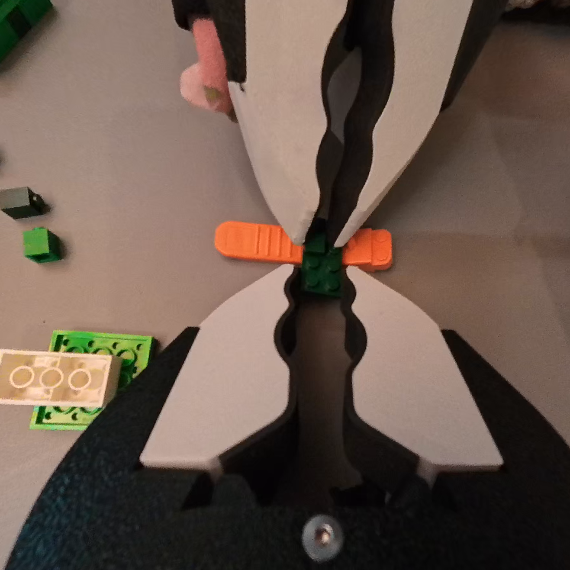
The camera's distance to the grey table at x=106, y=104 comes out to 16 cm.
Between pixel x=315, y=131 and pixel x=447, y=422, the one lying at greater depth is pixel x=315, y=131.
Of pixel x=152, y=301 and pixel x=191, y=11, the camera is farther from pixel x=152, y=301.
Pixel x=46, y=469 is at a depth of 12 cm.
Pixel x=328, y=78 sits 18 cm from the camera.
